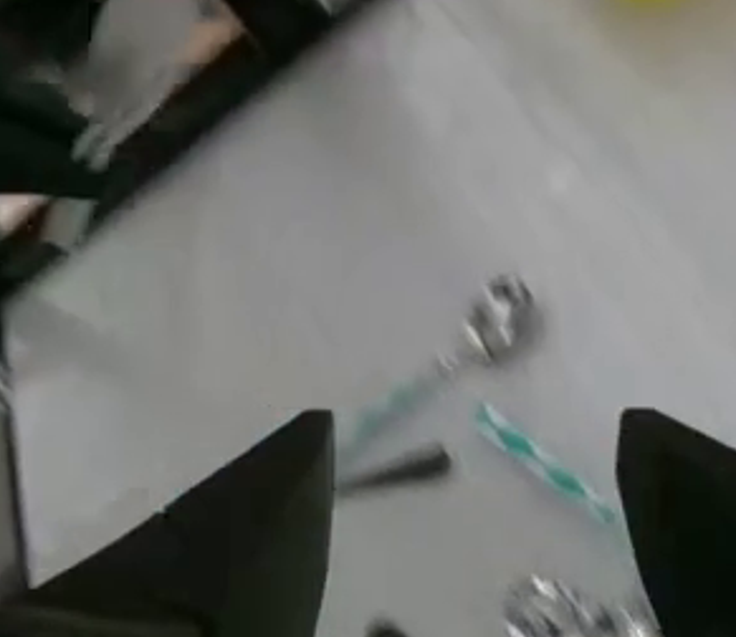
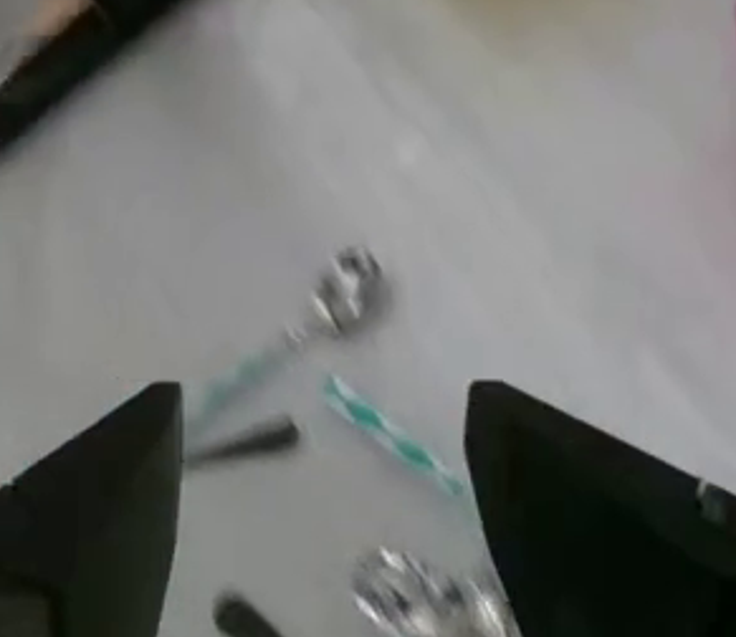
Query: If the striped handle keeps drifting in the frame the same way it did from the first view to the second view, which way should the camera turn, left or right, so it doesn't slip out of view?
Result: left
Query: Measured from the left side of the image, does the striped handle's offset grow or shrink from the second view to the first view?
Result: grow
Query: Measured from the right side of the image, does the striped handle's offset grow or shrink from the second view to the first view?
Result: shrink
